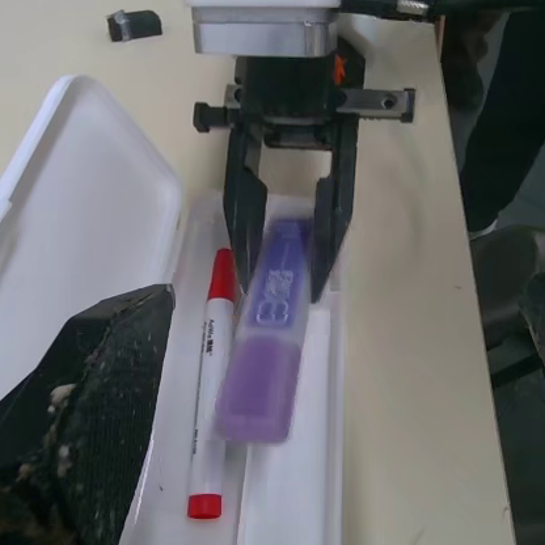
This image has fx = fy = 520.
[request] Edge to edge, how wide is the purple marker at pixel (254, 405)?
A: 0.041 m
B: 0.026 m
[reply] B: 0.026 m
[request] Measure how far the red marker at pixel (208, 447) and the purple marker at pixel (254, 405) are from each other.
A: 0.055 m
B: 0.034 m
[reply] A: 0.055 m
[request] Find which of the red marker at pixel (208, 447) and the purple marker at pixel (254, 405) lies farther from the camera.
A: the purple marker
B: the red marker
[reply] B: the red marker
